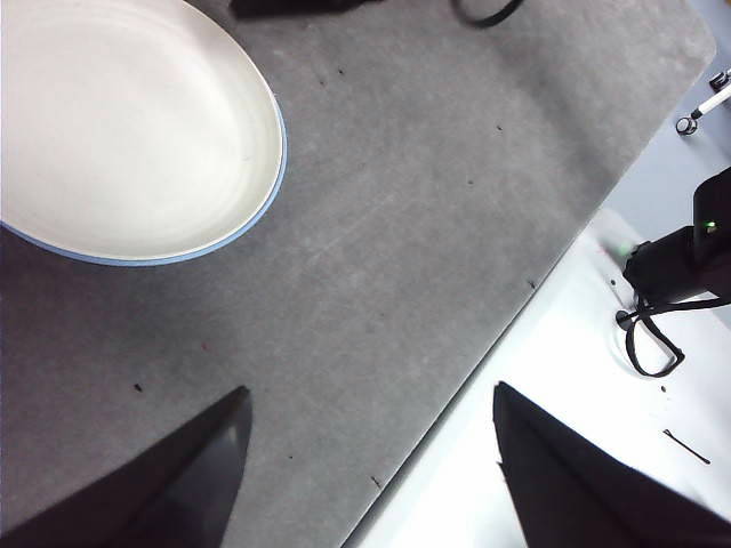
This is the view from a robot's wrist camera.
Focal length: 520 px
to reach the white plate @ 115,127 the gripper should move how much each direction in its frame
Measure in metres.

0.167 m to the left, 0.042 m up, 0.243 m forward

